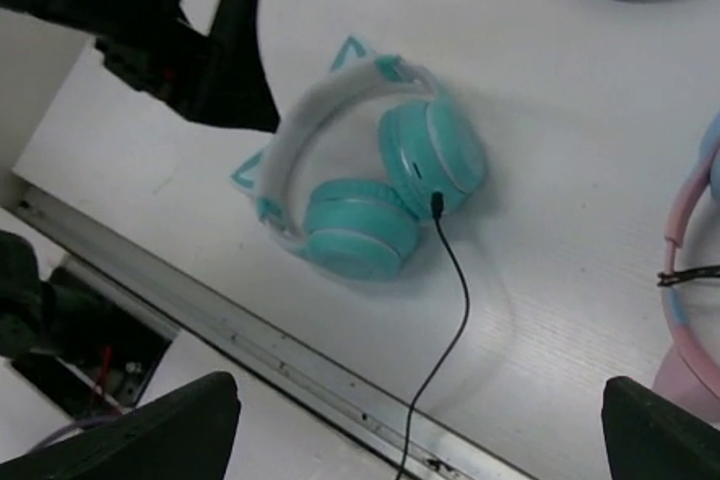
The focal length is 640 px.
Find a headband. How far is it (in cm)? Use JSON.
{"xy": [368, 78], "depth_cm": 54.0}
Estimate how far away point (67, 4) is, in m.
0.332
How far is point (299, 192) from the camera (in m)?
0.556
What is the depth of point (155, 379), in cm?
55.1
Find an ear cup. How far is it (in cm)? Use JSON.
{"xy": [360, 230], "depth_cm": 42.9}
